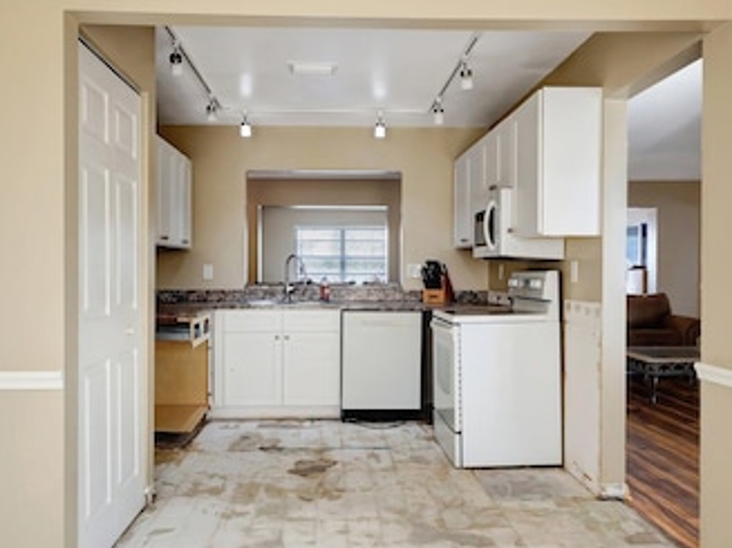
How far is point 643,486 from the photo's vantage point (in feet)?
11.8

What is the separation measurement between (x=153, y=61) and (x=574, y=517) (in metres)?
2.98

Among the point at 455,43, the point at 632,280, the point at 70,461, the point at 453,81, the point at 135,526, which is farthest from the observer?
the point at 632,280

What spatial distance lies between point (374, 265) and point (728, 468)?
6302 mm

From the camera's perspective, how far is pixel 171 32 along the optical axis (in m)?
3.37

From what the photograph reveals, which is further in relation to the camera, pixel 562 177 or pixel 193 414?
pixel 193 414

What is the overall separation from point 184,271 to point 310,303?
1.11m

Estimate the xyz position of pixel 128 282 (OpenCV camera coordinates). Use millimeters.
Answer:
(-1075, 40, 3001)

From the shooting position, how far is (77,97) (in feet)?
7.65

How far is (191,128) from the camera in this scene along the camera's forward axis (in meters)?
5.58

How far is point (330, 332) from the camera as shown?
5139 mm

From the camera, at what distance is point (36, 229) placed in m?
2.20

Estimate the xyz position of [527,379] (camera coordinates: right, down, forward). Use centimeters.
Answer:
(93, 61, 387)

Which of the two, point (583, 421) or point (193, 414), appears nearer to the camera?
point (583, 421)

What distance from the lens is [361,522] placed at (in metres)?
3.05

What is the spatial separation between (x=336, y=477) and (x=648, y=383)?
3.89m

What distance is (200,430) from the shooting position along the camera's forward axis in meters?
4.77

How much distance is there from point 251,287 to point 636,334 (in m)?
4.11

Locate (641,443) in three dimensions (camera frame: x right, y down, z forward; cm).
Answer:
(184, 114, 450)

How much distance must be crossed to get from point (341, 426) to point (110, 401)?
2404 mm

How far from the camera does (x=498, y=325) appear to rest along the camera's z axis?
3.88 meters

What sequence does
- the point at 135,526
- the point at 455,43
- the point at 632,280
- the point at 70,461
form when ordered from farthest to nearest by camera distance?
the point at 632,280, the point at 455,43, the point at 135,526, the point at 70,461

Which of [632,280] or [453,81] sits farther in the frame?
[632,280]
